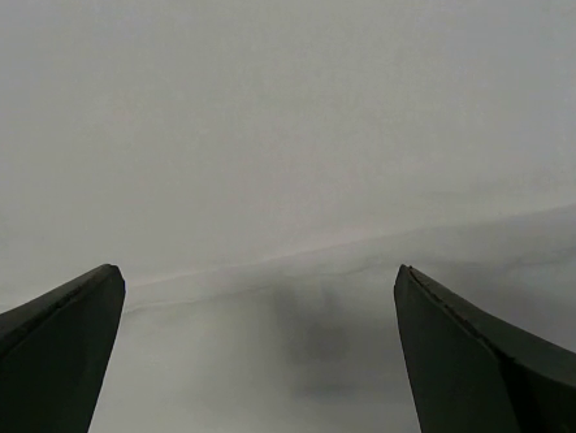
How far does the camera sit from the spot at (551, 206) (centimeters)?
Around 18.9cm.

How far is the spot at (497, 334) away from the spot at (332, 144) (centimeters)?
~13.1cm

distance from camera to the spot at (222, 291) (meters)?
I'd say 0.235m.

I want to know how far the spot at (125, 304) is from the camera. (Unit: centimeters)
Depth: 25.2cm.

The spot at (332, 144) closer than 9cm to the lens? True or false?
False.

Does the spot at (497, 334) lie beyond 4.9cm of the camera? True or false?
True.

